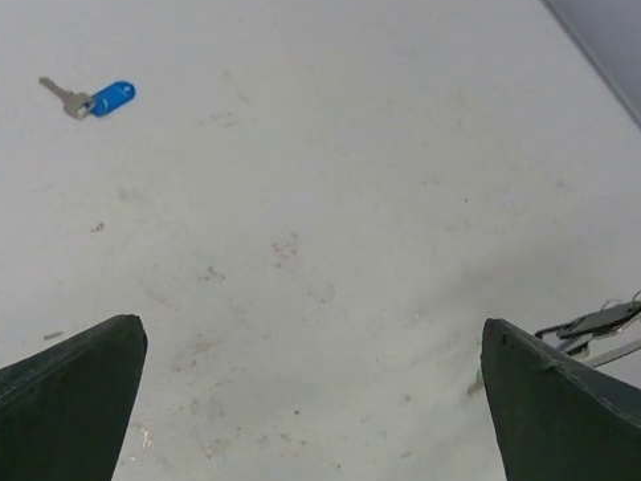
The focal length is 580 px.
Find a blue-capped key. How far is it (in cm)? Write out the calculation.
Pixel: (109, 100)
Edge pixels: (90, 110), (133, 85)
Size in pixels = sqrt((133 - 90)**2 + (110 - 85)**2) = 50 px
True size ~ 4.4 cm
Distance = focal length * true size / size in pixels = 580 * 4.4 / 50 = 51.0 cm
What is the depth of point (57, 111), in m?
0.486
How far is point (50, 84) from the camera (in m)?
0.493
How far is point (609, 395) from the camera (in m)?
0.091
